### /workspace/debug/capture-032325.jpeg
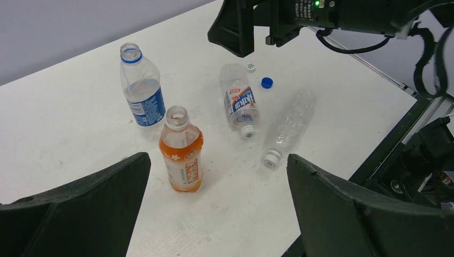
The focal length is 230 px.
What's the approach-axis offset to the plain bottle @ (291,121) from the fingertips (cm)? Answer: ~28.6 cm
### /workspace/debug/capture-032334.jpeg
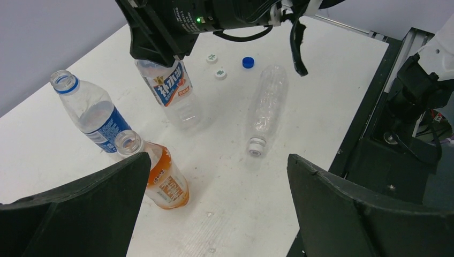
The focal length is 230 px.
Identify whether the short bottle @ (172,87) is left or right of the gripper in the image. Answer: left
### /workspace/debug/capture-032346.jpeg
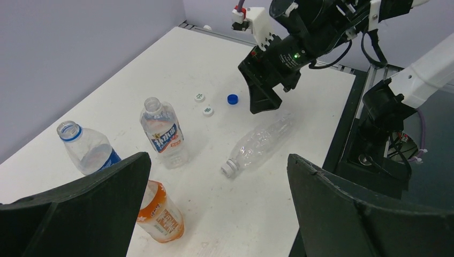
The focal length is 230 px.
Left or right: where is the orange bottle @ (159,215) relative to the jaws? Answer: left
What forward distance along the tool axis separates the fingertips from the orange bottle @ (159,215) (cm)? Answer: ~3.7 cm
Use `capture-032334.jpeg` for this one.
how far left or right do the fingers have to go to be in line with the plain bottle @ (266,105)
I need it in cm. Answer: right by 9.6 cm
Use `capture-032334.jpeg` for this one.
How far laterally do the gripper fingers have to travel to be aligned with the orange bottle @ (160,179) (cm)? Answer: left by 8.0 cm
